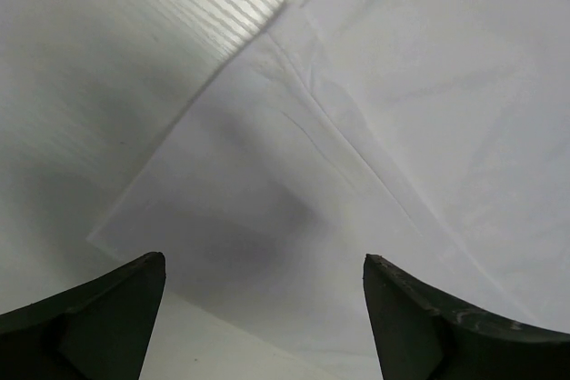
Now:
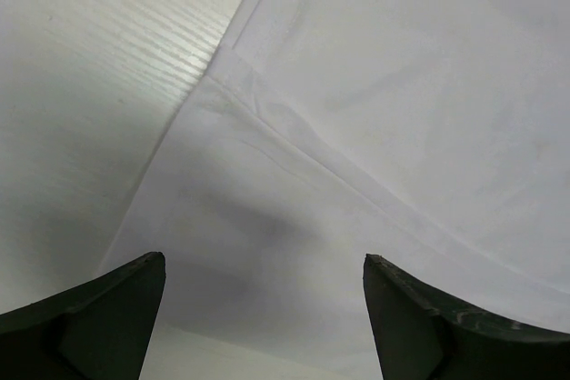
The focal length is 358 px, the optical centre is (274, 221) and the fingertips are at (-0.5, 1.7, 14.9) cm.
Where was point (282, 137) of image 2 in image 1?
[329, 120]
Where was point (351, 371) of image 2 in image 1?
[339, 370]
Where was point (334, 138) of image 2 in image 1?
[382, 133]
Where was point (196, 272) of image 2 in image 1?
[205, 245]
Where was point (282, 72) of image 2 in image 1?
[348, 48]
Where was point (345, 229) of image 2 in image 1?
[366, 229]
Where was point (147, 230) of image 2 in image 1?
[158, 195]
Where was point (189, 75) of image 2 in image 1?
[244, 27]
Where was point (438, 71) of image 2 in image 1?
[510, 82]
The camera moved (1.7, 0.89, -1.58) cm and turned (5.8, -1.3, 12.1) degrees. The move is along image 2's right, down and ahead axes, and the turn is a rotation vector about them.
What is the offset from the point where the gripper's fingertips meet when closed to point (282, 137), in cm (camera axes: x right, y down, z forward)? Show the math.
Same point in image 1: (329, 120)
Lens distortion: small
Corrected for the turn = (329, 120) rotated by (-5.8, 1.3, -12.1) degrees = (318, 148)
Parallax in x = 318 - 282 = 36 px
Pixels from centre = 318 - 274 = 44 px
Depth = (focal length * move right - pixels from centre * move ahead) / parallax = (358 * 1.7 - 44 * (-1.58)) / 36 = (608.6 - (-69.52)) / 36 = 678.12 / 36 = 18.8 cm
Right of the camera = (x - centre x) * depth / focal length = (282 - 274) * 18.8 / 358 = 0.4 cm
Down from the camera = (y - centre y) * depth / focal length = (137 - 221) * 18.8 / 358 = -4.4 cm
Offset = (right, down, depth) - fingertips = (0.4, -4.4, 18.8) - (-0.5, 1.7, 14.9) = (0.9, -6.1, 3.9) cm
Between the fingers? no
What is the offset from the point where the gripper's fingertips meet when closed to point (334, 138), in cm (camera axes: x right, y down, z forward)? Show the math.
Same point in image 1: (382, 133)
Lens distortion: small
Corrected for the turn = (382, 133) rotated by (-5.8, 1.3, -12.1) degrees = (372, 149)
Parallax in x = 372 - 334 = 38 px
Pixels from centre = 372 - 274 = 98 px
Depth = (focal length * move right - pixels from centre * move ahead) / parallax = (358 * 1.7 - 98 * (-1.58)) / 38 = (608.6 - (-154.84)) / 38 = 763.44 / 38 = 20.1 cm
Right of the camera = (x - centre x) * depth / focal length = (334 - 274) * 20.1 / 358 = 3.4 cm
Down from the camera = (y - centre y) * depth / focal length = (138 - 221) * 20.1 / 358 = -4.7 cm
Offset = (right, down, depth) - fingertips = (3.4, -4.7, 20.1) - (-0.5, 1.7, 14.9) = (3.9, -6.4, 5.2) cm
Between the fingers? no
